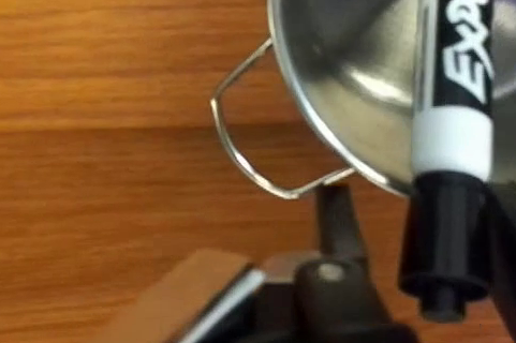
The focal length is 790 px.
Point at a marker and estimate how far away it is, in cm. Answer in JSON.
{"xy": [455, 70], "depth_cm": 16.1}
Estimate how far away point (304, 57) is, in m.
0.172
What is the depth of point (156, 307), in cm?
11.6
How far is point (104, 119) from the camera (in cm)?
23.4
